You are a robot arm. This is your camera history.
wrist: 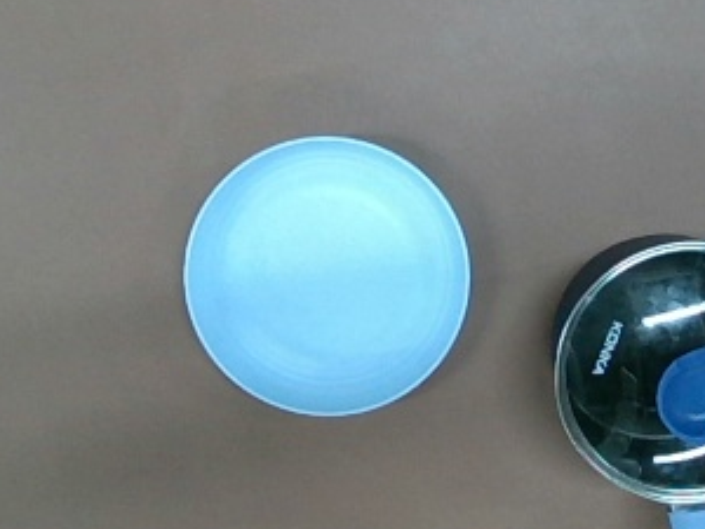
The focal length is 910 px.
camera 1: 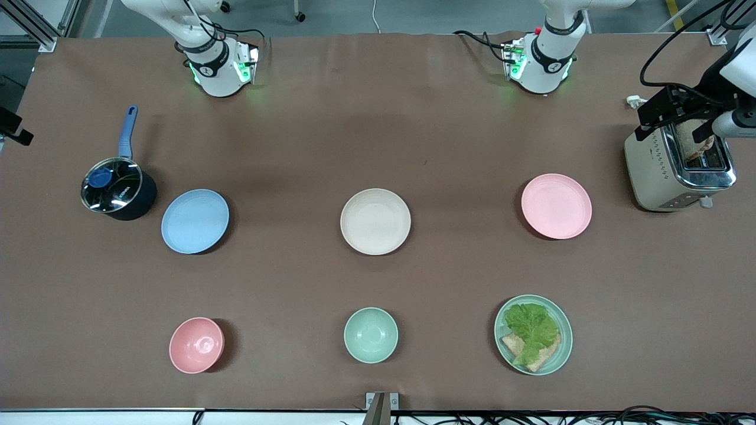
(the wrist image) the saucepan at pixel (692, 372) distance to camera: 526 mm
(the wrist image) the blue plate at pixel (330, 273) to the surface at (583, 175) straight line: 195 mm
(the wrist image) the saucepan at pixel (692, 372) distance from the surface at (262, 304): 304 mm
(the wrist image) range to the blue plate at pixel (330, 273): 662 mm
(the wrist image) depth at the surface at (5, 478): 715 mm
